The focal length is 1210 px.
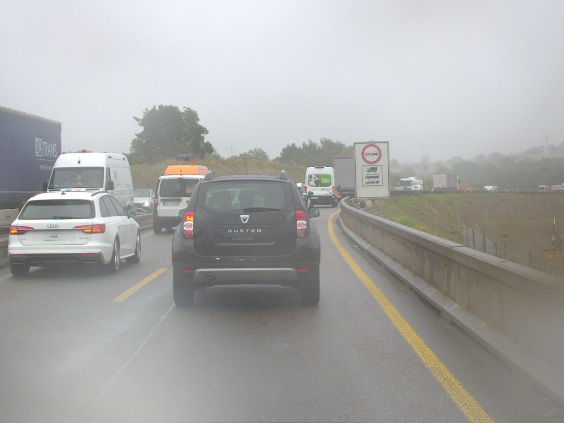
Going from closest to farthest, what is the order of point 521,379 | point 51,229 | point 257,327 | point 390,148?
1. point 521,379
2. point 257,327
3. point 51,229
4. point 390,148

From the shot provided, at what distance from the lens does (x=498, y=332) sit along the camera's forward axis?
10.4m

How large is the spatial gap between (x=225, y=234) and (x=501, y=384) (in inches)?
222

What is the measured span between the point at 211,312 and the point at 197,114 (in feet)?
7.51

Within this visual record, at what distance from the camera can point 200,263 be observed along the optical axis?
14.1 metres

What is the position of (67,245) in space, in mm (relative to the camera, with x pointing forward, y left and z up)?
(19381, 3444, -545)

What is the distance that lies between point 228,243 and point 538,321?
5.39 metres

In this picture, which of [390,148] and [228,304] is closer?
[228,304]

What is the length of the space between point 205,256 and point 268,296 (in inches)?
34.6

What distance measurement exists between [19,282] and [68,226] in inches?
46.3

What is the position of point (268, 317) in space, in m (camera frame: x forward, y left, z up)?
(14.05, 0.16, -1.22)

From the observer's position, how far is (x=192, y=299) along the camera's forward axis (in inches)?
553

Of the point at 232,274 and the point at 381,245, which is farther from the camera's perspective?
the point at 381,245

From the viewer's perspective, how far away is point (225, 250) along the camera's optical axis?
1399cm

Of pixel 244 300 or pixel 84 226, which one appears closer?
pixel 244 300

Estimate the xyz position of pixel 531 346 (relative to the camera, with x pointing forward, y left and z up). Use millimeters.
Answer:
(9105, -1873, -1011)

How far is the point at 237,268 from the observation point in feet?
46.3

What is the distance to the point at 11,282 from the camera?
750 inches

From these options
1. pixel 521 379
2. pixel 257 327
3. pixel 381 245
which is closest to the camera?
pixel 521 379

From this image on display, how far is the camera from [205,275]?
14014mm

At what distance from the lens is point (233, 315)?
14.0 meters

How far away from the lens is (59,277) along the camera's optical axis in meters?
19.3

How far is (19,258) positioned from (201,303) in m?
6.24
